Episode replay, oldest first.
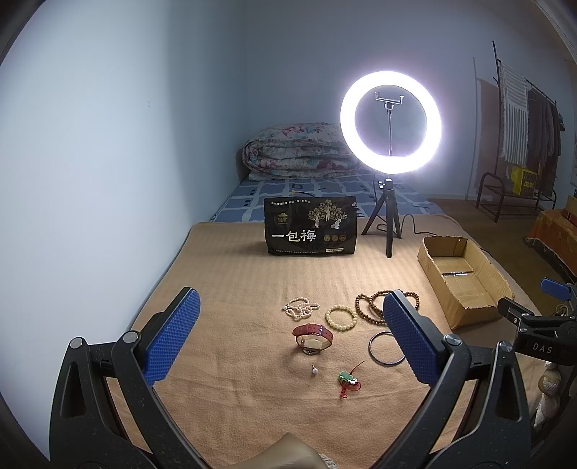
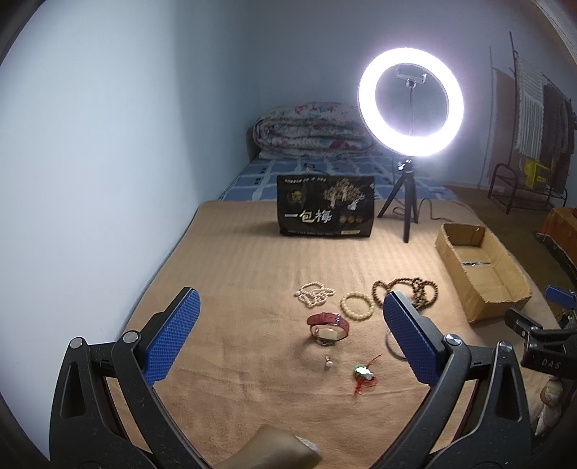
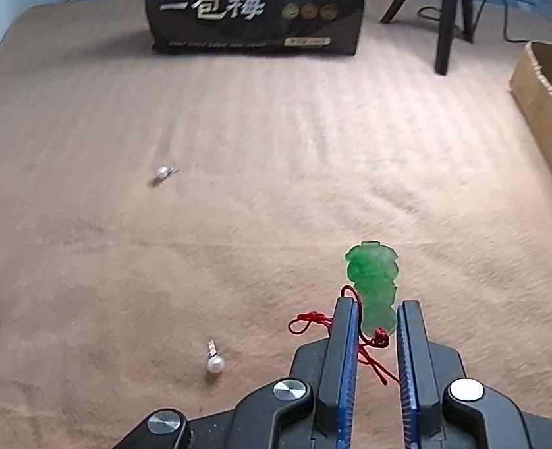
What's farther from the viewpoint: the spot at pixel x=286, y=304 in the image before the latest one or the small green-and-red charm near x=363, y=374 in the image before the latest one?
spot at pixel x=286, y=304 in the image before the latest one
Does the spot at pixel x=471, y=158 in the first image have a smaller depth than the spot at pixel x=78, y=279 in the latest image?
No
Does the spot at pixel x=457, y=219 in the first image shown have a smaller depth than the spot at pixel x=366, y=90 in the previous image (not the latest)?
No
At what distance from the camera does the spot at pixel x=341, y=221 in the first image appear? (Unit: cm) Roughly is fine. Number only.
55
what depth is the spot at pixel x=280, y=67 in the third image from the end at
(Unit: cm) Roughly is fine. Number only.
133
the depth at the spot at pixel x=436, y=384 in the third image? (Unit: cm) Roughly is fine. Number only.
8
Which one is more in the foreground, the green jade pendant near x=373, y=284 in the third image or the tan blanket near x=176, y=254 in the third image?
green jade pendant
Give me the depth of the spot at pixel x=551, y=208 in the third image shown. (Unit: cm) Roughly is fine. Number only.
27
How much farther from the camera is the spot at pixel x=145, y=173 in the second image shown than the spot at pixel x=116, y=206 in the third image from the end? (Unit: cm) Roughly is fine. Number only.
6
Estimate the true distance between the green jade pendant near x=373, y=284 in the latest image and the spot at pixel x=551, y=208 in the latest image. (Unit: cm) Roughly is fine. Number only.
25
